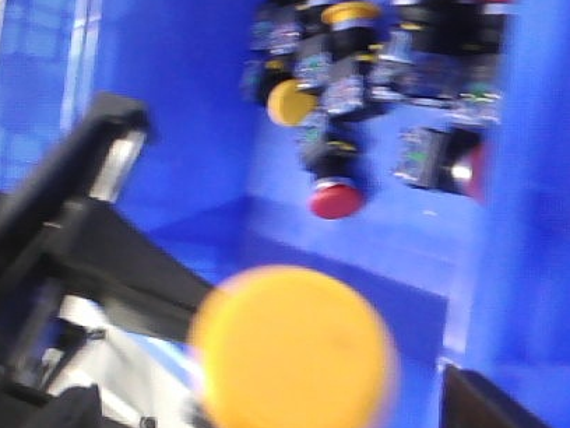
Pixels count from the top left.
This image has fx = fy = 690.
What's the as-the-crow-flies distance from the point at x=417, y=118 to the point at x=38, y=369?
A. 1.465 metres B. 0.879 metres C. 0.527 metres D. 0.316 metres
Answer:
D
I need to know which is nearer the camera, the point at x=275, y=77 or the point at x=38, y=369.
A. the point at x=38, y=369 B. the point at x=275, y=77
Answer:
A
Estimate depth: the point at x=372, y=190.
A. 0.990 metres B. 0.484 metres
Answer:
B
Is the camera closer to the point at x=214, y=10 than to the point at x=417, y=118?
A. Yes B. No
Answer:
B
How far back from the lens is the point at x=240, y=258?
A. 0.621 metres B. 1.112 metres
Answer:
A
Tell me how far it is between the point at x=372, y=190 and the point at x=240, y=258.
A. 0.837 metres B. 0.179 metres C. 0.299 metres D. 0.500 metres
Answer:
B
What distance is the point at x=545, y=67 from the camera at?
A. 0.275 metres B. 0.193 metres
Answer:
B
